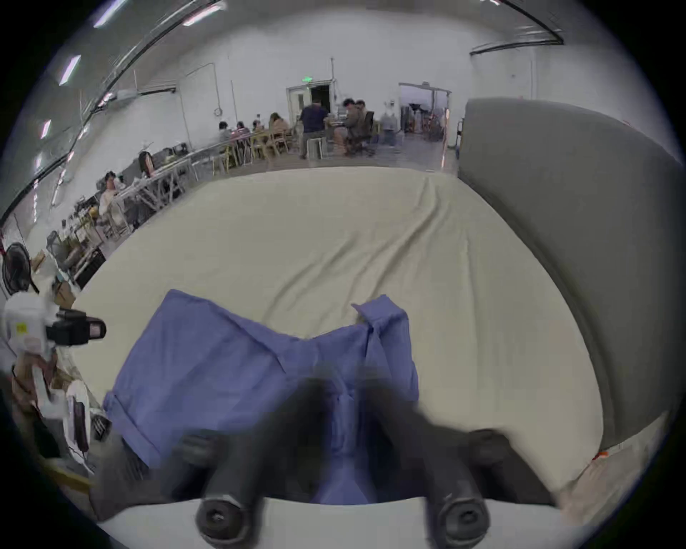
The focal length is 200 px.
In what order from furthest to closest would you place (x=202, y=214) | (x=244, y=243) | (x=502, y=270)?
(x=202, y=214) > (x=244, y=243) > (x=502, y=270)

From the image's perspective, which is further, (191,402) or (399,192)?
(399,192)

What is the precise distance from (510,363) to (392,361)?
0.223 meters

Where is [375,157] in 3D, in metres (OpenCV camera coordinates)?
(0.667, -2.411, 3.707)

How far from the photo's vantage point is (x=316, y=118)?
2.984 m

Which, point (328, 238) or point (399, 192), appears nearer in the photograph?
point (328, 238)

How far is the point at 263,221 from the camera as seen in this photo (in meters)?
0.655

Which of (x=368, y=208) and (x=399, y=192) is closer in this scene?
(x=368, y=208)

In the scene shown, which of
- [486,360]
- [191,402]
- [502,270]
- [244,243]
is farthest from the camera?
[244,243]

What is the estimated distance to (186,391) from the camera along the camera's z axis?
23.7cm

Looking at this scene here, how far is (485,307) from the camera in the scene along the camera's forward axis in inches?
13.73

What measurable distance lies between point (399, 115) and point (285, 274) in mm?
7048

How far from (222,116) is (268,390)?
27.996 ft

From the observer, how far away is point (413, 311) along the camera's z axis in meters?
0.359

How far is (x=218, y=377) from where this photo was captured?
26.4 centimetres

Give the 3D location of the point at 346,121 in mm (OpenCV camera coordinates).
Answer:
(74, -2960, 3205)

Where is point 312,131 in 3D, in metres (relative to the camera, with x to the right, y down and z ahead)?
(-0.563, -2.667, 3.165)

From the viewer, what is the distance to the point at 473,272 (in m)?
0.424

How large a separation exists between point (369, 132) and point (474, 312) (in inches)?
166.51

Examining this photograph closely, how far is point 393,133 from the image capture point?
15.465 feet

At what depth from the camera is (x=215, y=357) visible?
0.292m

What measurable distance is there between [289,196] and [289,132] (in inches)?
212.13

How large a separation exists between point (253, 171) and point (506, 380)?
4.503m
